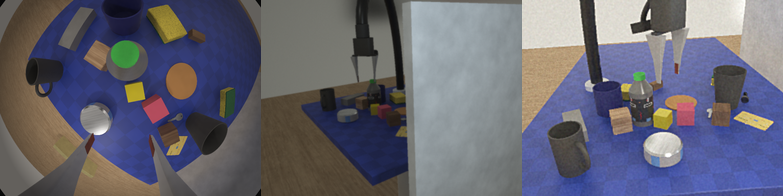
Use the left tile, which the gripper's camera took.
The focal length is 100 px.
Question: Which of these is closer to the viewer: the bottle at [126, 59] or the coaster at [181, 81]? Tell me briefly.
Answer: Going with the bottle.

Question: distance from camera to the block at [98, 55]? (Unit: millimetres) Tell me briefly.
Answer: Roughly 181 millimetres from the viewpoint.

Question: which one closer to camera, point [134, 75] or the can at [96, 118]? Tell me briefly.
Answer: Point [134, 75], by the look of it.

Question: Compared with the cube at [155, 108], is the key at [177, 117] closer to the camera? Return a boolean.
Answer: False

Question: Check: point [130, 3] nearer than 64 millimetres to camera? Return a boolean.
Answer: False

Question: Pick the farther one: point [192, 172] or point [117, 155]. Tell me briefly.
Answer: Probably point [192, 172].

